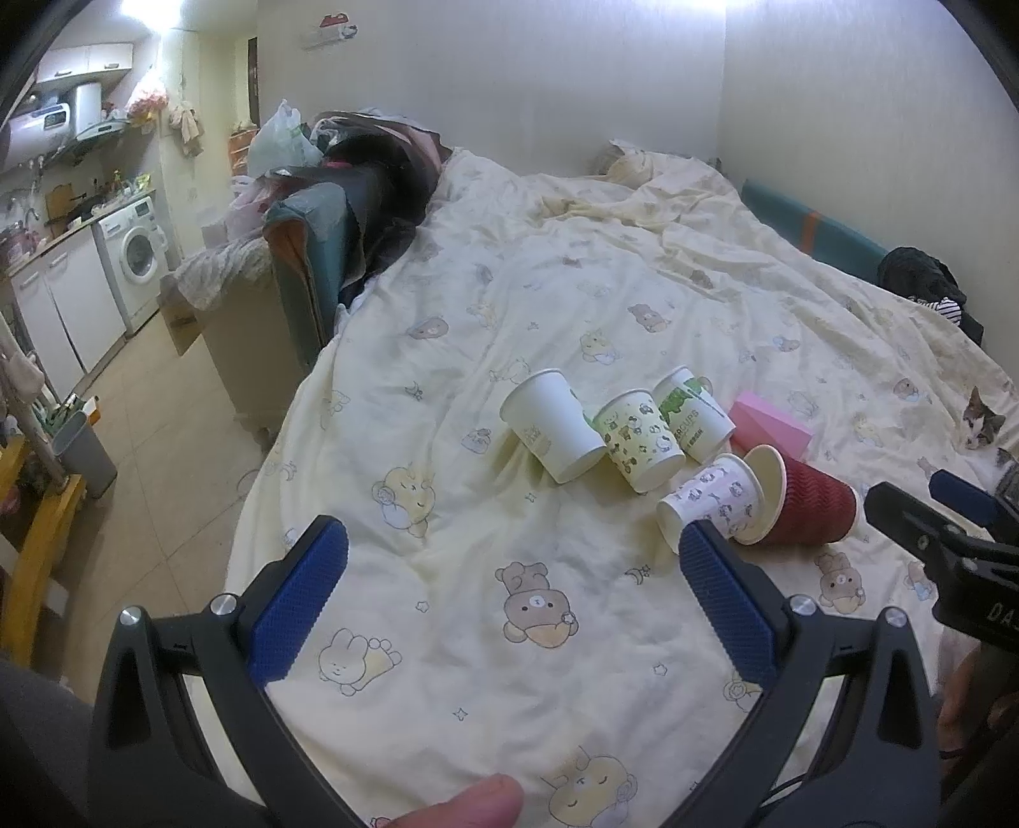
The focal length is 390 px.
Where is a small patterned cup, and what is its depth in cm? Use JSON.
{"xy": [709, 504], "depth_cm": 26.3}
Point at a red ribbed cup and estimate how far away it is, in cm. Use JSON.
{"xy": [804, 507], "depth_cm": 25.0}
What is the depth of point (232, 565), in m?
0.243
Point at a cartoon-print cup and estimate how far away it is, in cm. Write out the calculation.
Position in the image: (639, 441)
Opposite edges: (610, 457), (668, 424)
Apparent span = √((668 - 610)² + (457 - 424)²) = 67 px
Physical span ≈ 5.8 cm
Depth = focal length × physical span / apparent span = 390 × 5.8 / 67 = 33.8 cm
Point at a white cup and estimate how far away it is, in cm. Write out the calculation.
Position in the image: (553, 425)
Opposite edges: (528, 449), (580, 403)
Apparent span = √((580 - 528)² + (449 - 403)²) = 69 px
Physical span ≈ 5.9 cm
Depth = focal length × physical span / apparent span = 390 × 5.9 / 69 = 33.3 cm
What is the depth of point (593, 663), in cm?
21.7
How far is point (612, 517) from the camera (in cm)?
31.7
